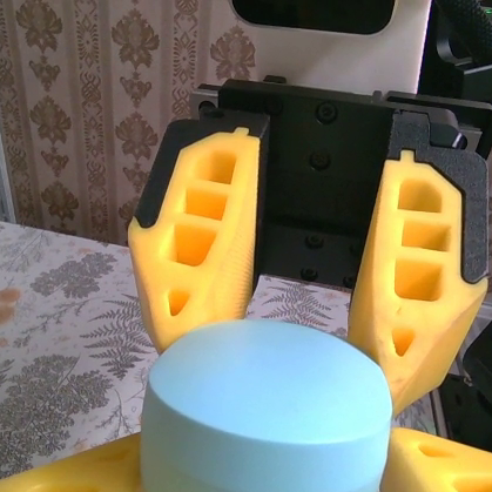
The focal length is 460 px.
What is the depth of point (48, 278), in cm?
62.9
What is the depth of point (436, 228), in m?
0.11
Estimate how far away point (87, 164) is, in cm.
73.6
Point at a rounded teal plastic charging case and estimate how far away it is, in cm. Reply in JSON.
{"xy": [267, 429], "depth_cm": 5.7}
